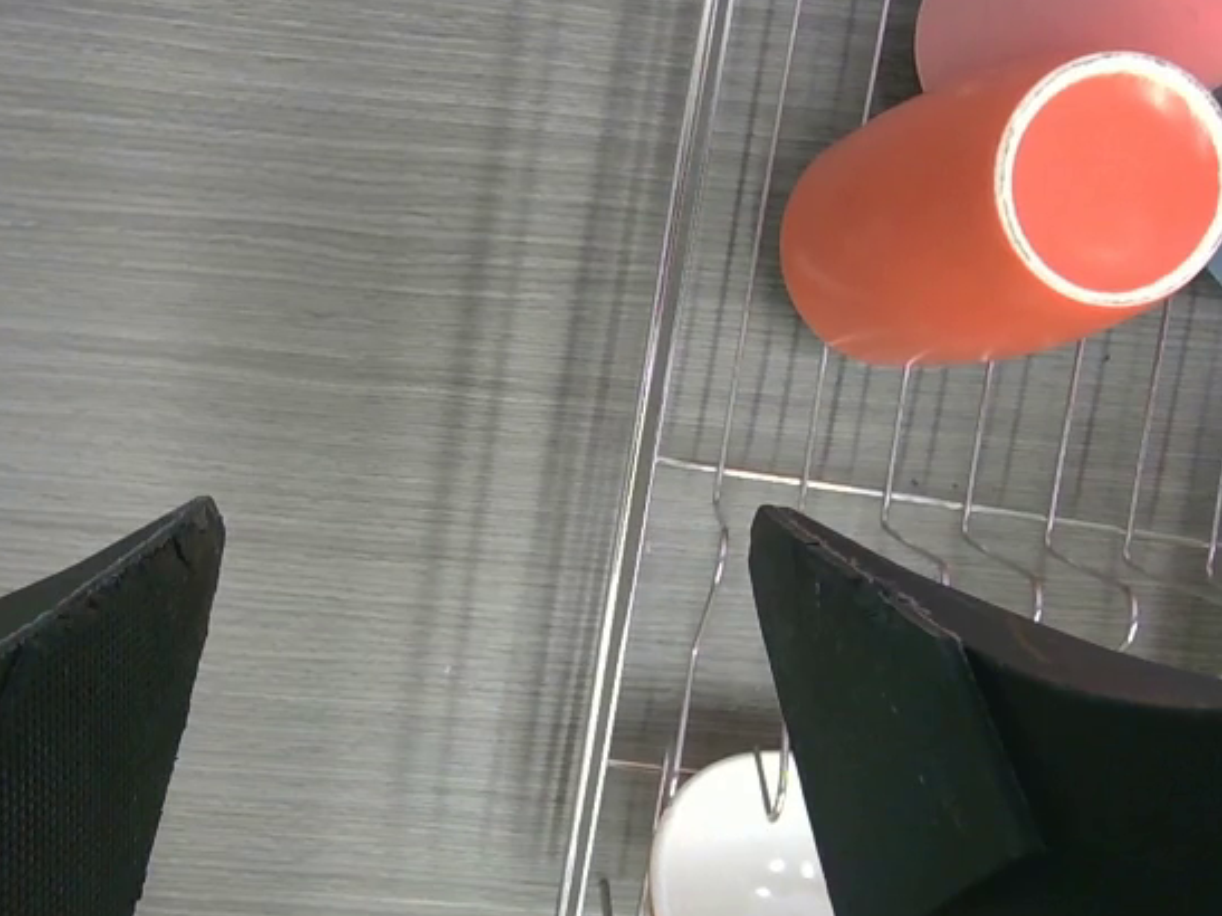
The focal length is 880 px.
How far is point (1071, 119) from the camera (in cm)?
19.3
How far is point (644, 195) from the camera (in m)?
0.318
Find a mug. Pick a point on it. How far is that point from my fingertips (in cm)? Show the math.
Where the fingertips would meet: pixel (494, 525), depth: about 14.9 cm
Mug: pixel (1026, 206), depth: about 19.3 cm
Forward = object depth - fingertip depth = 19.3 - 14.9 = 4.4 cm
Right of the fingertips: about 11.7 cm
Down from the fingertips: about -6.5 cm
Distance = sqrt(forward^2 + right^2 + down^2) = sqrt(4.4^2 + 11.7^2 + (-6.5)^2) = 14.1 cm
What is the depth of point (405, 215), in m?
0.315
